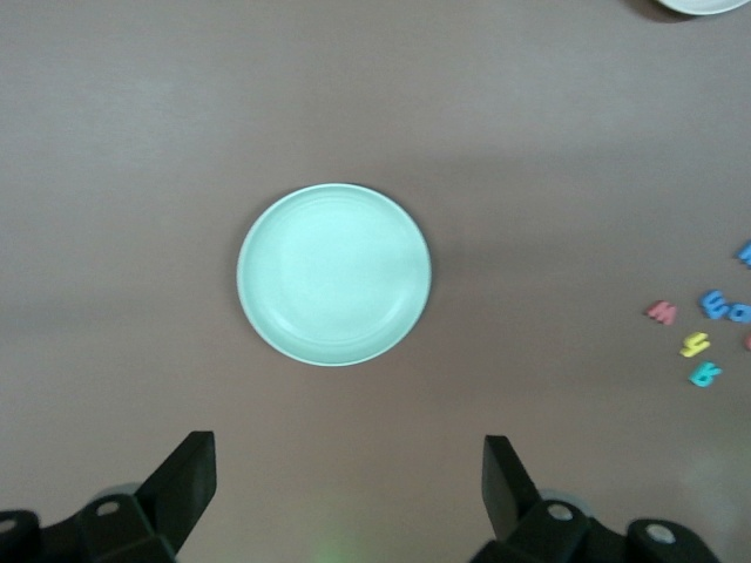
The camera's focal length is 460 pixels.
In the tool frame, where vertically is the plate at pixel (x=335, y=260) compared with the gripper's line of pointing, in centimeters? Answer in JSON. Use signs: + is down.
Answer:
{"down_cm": -6.1}
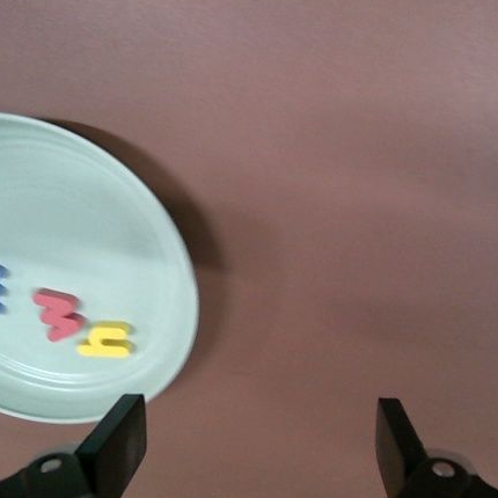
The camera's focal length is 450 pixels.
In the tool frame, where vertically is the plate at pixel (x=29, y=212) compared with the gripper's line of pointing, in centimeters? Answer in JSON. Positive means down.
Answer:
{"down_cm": -7.8}
